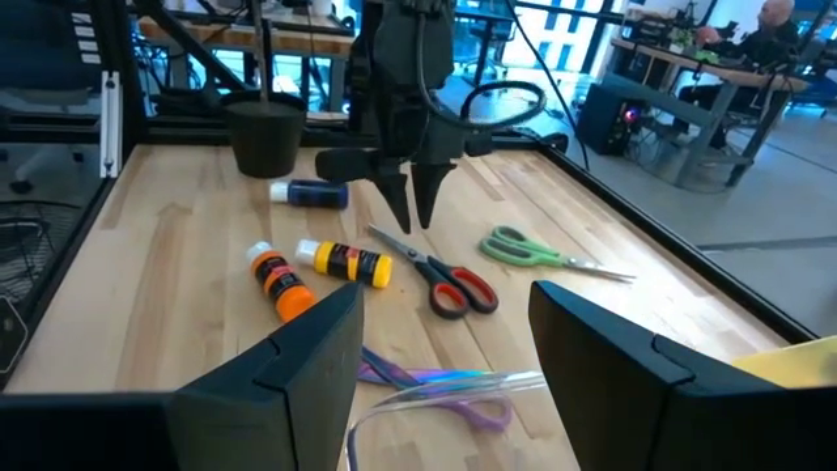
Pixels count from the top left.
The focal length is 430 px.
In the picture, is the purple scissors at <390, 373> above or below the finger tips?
The purple scissors at <390, 373> appears below the finger tips in the picture.
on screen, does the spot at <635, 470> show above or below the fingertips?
The spot at <635, 470> appears below the fingertips in the picture.
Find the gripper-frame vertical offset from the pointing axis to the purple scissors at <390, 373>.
The gripper's vertical error to the purple scissors at <390, 373>, expressed in its own frame, is 17.7 centimeters down.
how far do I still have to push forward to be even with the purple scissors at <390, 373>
19.5 centimeters.
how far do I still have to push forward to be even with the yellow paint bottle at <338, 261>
30.3 centimeters.
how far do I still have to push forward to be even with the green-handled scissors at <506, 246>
40.4 centimeters.
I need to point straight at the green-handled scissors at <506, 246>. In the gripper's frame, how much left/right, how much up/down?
To line the gripper up with the green-handled scissors at <506, 246> in its own frame, it should move 10.0 centimeters right and 15.0 centimeters down.
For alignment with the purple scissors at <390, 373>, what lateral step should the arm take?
It's 3.4 centimeters left.
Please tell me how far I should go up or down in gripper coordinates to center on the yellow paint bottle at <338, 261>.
The gripper's vertical error to the yellow paint bottle at <338, 261>, expressed in its own frame, is 12.4 centimeters down.
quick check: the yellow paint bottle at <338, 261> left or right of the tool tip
Should be left.
